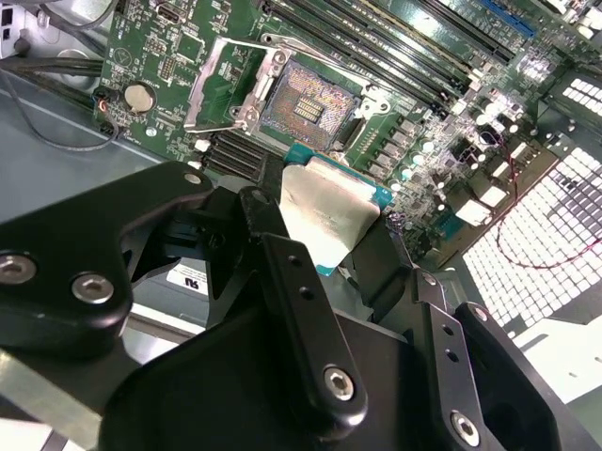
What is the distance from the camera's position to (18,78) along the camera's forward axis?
0.278 meters

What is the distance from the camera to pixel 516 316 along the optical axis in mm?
236

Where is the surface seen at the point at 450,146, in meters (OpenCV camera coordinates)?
(0.117, -0.060, 0.289)

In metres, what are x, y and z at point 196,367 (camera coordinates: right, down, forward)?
(-0.017, 0.024, 0.063)

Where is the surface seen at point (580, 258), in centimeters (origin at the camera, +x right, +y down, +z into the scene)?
(16.3, 2.1, 21.4)

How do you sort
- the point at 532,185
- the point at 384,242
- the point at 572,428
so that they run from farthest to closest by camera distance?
the point at 532,185 > the point at 384,242 > the point at 572,428

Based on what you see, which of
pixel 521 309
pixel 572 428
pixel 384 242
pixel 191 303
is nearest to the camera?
pixel 572 428

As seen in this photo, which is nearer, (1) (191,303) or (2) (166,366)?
(2) (166,366)

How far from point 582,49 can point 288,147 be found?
0.619ft

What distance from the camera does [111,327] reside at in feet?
0.197

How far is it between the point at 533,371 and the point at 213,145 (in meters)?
0.251

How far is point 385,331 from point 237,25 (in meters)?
0.227

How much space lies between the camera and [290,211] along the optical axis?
147 millimetres

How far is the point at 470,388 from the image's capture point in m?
0.079

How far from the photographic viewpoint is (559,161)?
25.4cm

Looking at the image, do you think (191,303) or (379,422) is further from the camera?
(191,303)

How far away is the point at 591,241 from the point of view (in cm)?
21.2

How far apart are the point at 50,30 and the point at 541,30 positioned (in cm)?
32.1

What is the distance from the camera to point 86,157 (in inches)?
10.19

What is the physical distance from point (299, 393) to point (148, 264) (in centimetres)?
6.0

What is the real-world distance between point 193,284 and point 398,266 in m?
0.142

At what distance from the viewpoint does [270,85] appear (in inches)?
10.27

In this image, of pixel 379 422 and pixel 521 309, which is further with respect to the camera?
pixel 521 309
